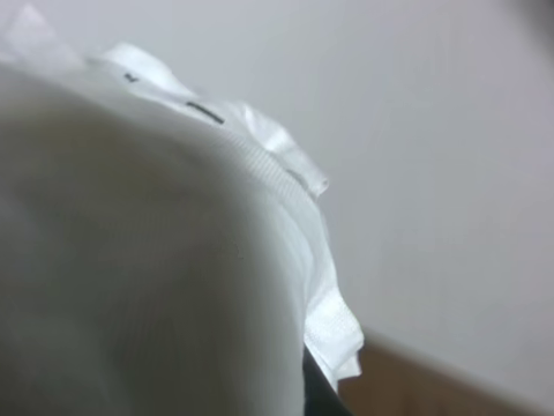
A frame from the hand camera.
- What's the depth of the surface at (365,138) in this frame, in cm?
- ~31.8 centimetres
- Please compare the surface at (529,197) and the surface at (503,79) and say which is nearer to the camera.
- the surface at (503,79)
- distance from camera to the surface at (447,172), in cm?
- ~34.7 centimetres
